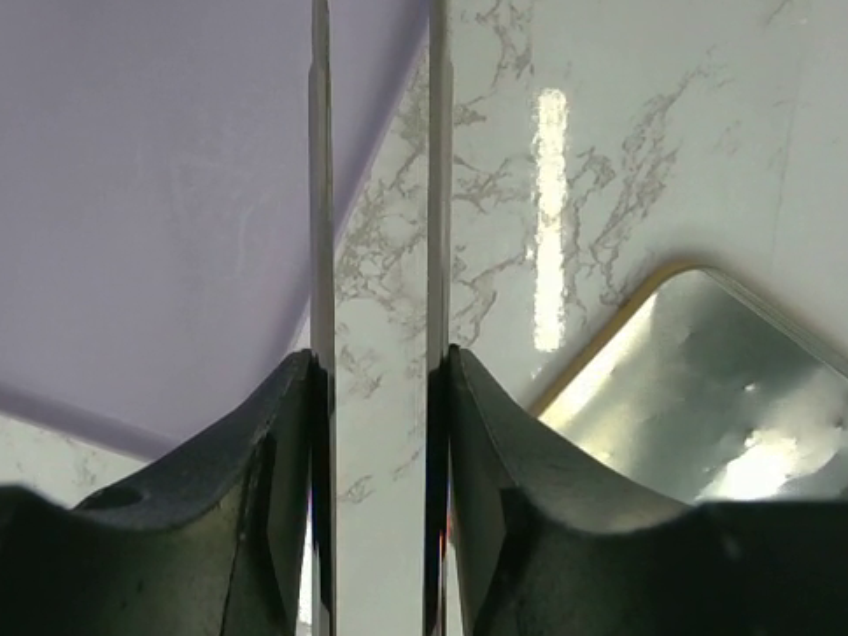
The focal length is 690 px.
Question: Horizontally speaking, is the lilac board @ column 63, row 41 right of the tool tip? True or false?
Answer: False.

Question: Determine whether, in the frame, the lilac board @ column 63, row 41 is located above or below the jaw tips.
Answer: In the frame, the lilac board @ column 63, row 41 is above the jaw tips.

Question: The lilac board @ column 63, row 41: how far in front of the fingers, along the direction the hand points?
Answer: Around 15.3 cm forward.

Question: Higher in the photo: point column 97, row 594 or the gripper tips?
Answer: In the photo, the gripper tips appear higher than point column 97, row 594.

